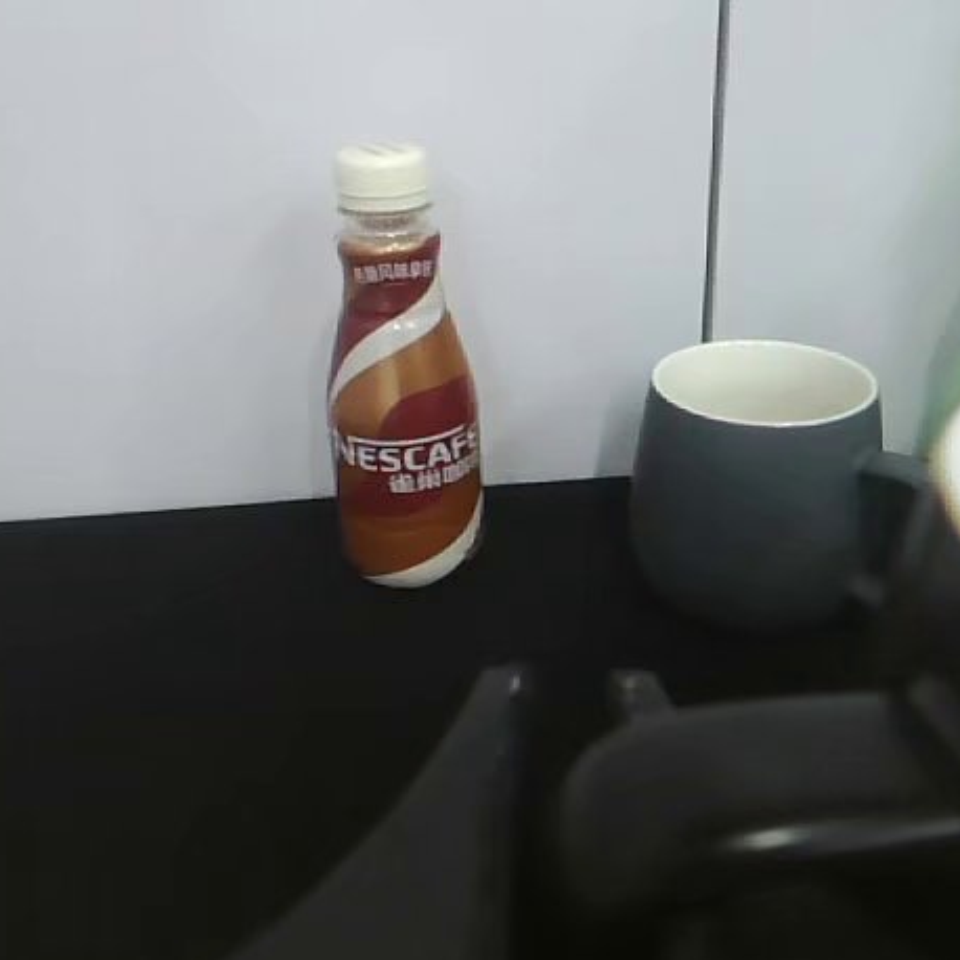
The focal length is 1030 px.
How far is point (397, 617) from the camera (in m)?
0.38
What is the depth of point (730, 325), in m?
0.45
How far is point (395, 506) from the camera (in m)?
0.38
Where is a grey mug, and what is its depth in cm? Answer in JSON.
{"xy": [764, 462], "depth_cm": 33.2}
